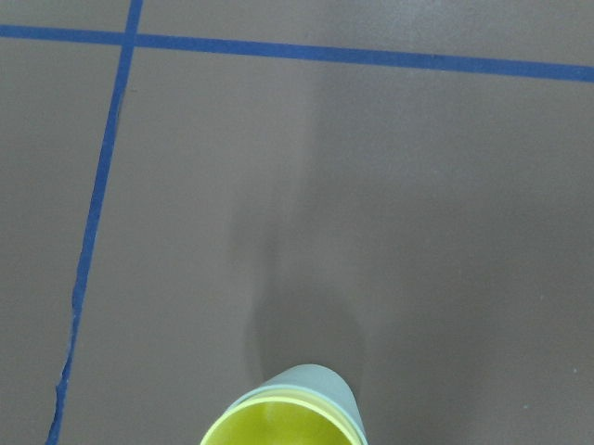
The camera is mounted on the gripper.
Operator: Can you tell how far pixel x=204, y=201 is from the camera? Give it in mm. Answer in a sentence.
Robot: The camera is 301 mm from pixel x=204, y=201.
Operator: Depth of pixel x=301, y=304 from the viewer? Give it in mm. Tell me briefly.
Robot: 285 mm or so.
Operator: Can you tell how far pixel x=435, y=411 is from the camera? Give it in mm. Answer in a sentence.
Robot: The depth is 266 mm.
Operator: Say the depth of pixel x=528, y=125. Give it in mm. Tell me briefly.
Robot: Roughly 270 mm from the viewpoint.
Operator: Say which is more distant from the camera: pixel x=474, y=265 or pixel x=148, y=127. Answer in a sentence.
Robot: The more distant is pixel x=148, y=127.
Operator: Given 150 mm, is pixel x=229, y=293 nearer the camera than that?
Robot: No
Operator: Measure the straight-line distance from pixel x=474, y=265 to pixel x=229, y=293. Give it in mm. Tell me briefly.
Robot: Just about 161 mm.
